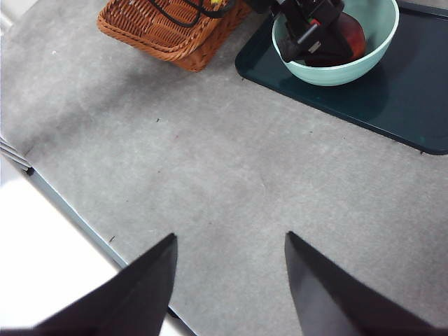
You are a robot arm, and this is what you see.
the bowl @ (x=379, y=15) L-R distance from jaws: right by 15.0 centimetres
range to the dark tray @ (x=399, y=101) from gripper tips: 27.2 centimetres
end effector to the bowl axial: 24.9 centimetres
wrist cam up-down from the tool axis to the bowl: up by 9.9 centimetres
